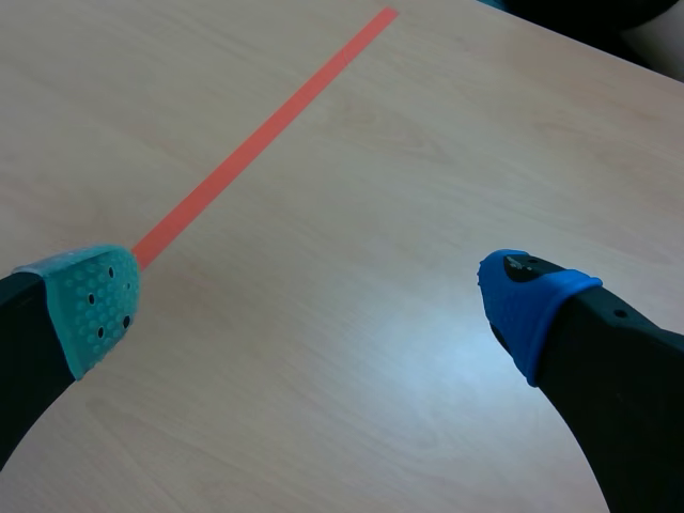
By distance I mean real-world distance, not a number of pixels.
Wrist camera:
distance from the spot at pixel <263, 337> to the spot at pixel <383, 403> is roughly 9.6 cm
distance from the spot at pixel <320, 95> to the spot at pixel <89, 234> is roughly 25.5 cm
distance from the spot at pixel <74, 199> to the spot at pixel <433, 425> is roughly 32.9 cm
